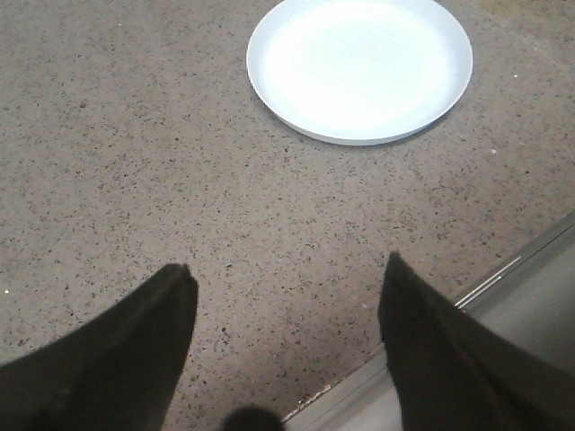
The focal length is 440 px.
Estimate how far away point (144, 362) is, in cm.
8.8
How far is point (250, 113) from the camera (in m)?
0.36
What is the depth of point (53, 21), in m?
0.44
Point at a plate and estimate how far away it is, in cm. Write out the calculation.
Location: (356, 72)
Edge pixels: (248, 72), (471, 72)
Span in pixels = 471 - 248 = 223 px
Actual span ≈ 17.7 cm
Depth = focal length * actual span / span in pixels = 440 * 17.7 / 223 = 34.9 cm
